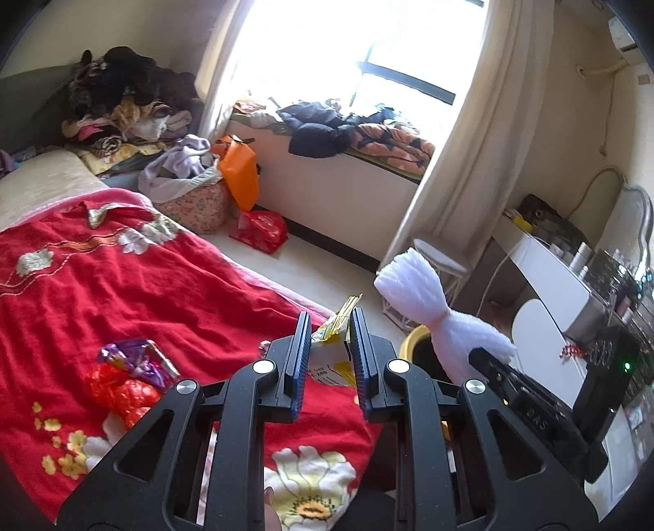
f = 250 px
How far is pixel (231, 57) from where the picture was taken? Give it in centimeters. 118.6 cm
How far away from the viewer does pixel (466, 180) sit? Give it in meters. 1.153 m
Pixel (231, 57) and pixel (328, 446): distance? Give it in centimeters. 194.5 cm
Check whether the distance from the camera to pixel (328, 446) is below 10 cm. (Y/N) N
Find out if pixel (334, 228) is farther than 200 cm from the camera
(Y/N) N
